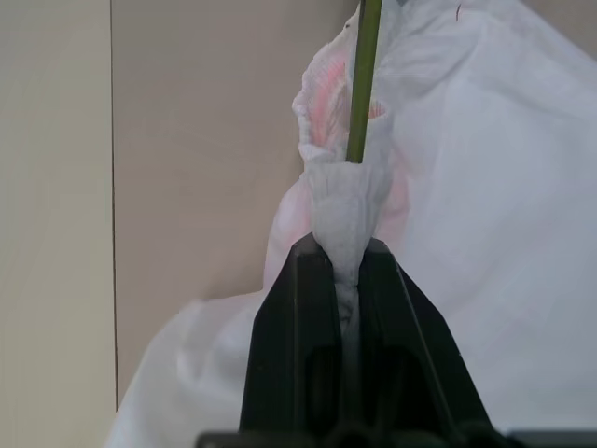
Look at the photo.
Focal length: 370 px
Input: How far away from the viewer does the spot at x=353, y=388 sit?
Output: 68 millimeters.
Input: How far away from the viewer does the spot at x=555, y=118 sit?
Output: 219 millimeters.
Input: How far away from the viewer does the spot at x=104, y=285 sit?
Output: 264 millimeters.
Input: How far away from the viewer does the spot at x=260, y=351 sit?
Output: 62 millimeters.
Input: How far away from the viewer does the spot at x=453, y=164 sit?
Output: 222 millimeters.
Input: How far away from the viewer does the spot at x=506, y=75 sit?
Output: 227 millimeters.
